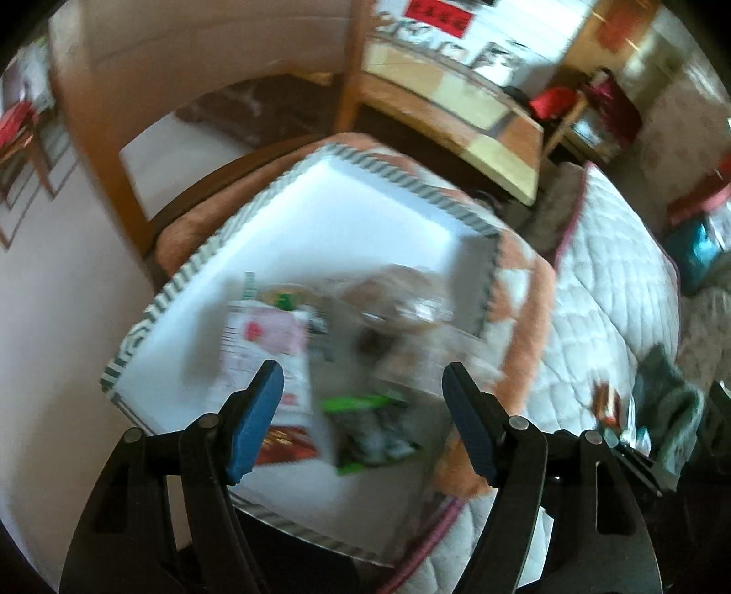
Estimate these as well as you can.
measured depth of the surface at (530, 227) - 52 cm
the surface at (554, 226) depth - 46 cm
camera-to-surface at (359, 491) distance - 16 cm
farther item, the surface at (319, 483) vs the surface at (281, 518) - the surface at (319, 483)
